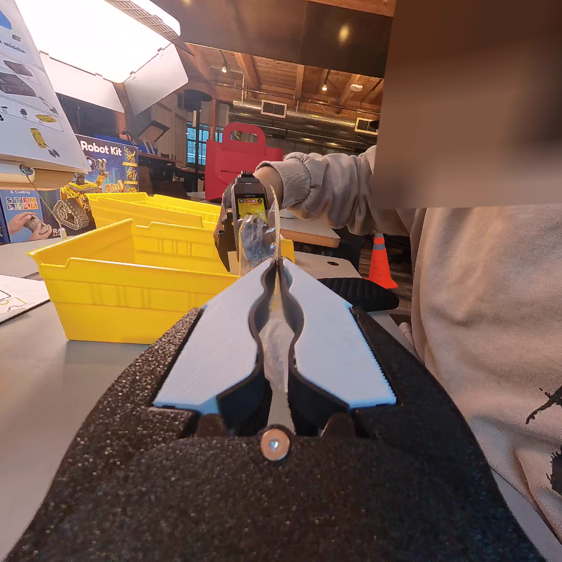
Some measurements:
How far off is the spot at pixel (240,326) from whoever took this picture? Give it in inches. Depth: 3.4 in.
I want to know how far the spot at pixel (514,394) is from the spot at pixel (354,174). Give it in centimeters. My estimate is 36.8 cm.
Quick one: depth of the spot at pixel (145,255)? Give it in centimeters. Its depth is about 43.3 cm.
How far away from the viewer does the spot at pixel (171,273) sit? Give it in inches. About 9.4 in.
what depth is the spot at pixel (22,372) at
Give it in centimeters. The depth is 22.9 cm.
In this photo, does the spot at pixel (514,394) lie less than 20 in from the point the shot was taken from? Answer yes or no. Yes
